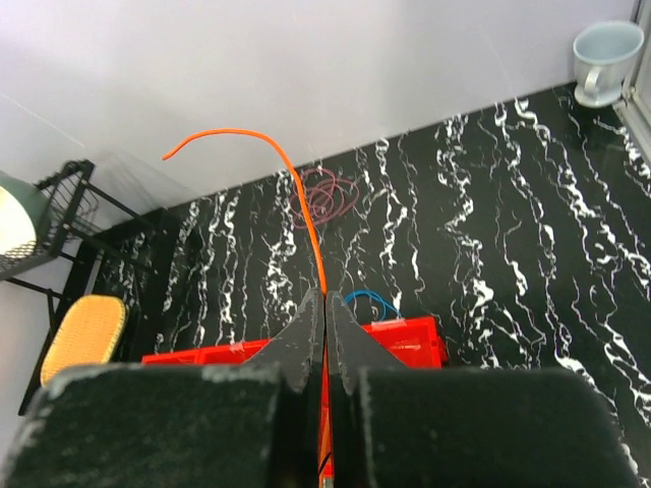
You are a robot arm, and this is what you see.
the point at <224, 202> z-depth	0.888 m.
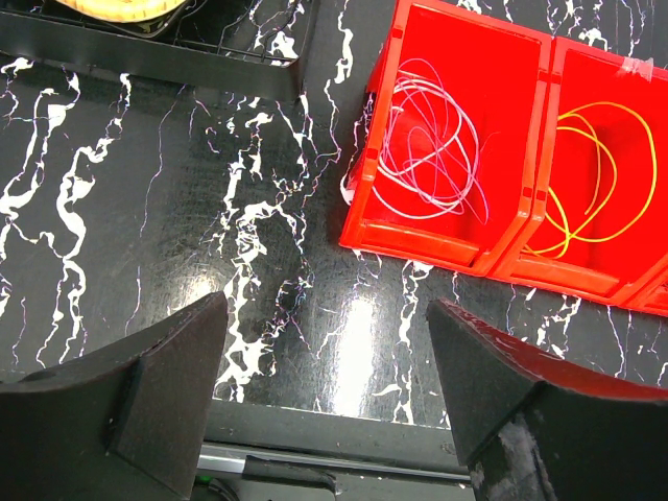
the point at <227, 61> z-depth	0.275 m.
